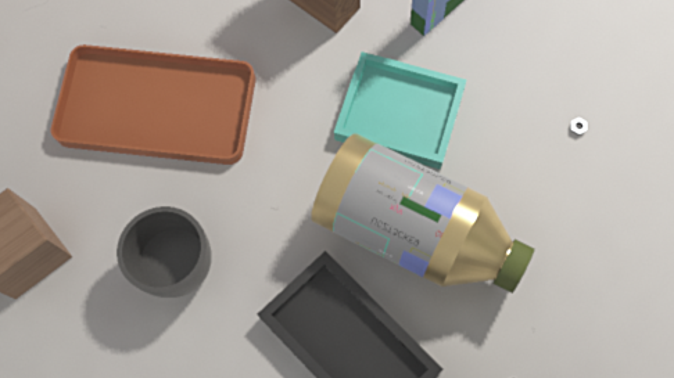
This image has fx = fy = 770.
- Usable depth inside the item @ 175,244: 29 millimetres
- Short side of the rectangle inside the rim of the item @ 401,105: 53 millimetres
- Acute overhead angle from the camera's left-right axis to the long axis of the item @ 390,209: 28°
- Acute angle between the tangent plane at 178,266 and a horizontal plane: 0°
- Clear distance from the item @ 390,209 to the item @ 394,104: 10 millimetres
